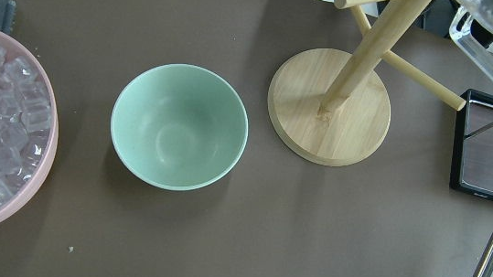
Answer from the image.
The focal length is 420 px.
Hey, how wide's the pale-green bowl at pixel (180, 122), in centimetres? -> About 13.3cm
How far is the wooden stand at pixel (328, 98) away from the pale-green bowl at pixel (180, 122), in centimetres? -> About 16.7cm
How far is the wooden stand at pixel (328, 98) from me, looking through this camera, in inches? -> About 18.7in
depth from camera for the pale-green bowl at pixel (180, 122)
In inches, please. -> About 18.4in
